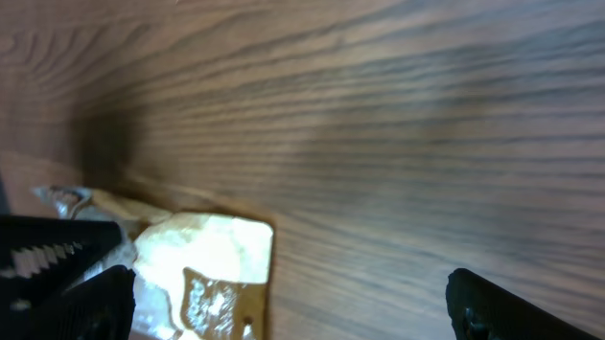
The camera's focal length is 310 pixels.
Query: Range to the point at (x=415, y=271)?
Result: around 177 mm
Query: Checking: how far is the point at (x=283, y=312) from my camera right now?
Result: around 231 mm
Query: distance from camera to the point at (x=308, y=206)?
Result: around 196 mm
Query: Given the point at (x=399, y=26) and the point at (x=287, y=177), return the one closer to the camera.
Result: the point at (x=399, y=26)
Query: What's the distance from my viewpoint to the point at (x=72, y=215)?
Result: around 260 mm
Query: please estimate depth for the point at (x=115, y=210)
Result: around 248 mm
Query: Determine the distance from the point at (x=72, y=215) to the point at (x=115, y=210).
Result: around 47 mm
Query: I'd like to know the distance between the point at (x=415, y=271) and the point at (x=287, y=177).
Result: around 93 mm
